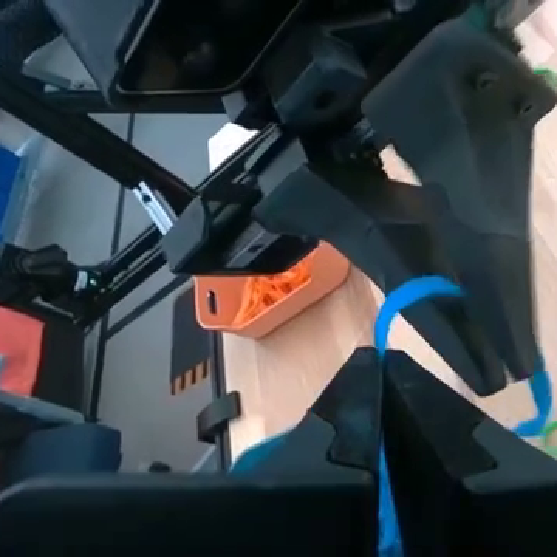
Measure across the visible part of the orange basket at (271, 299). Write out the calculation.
Real size ≈ 15.0 cm
Edges: (197, 316), (347, 274)
Apparent size = √((347 - 197)² + (316 - 274)²) = 156 px
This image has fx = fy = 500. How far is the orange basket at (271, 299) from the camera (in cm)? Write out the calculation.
Depth = focal length × real size / apparent size = 500 × 15.0 / 156 = 48.1 cm
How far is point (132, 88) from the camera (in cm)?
11.9
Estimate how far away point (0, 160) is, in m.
3.803
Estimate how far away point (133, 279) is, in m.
0.709
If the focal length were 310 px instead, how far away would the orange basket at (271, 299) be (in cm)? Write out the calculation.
Depth = focal length × real size / apparent size = 310 × 15.0 / 156 = 29.8 cm
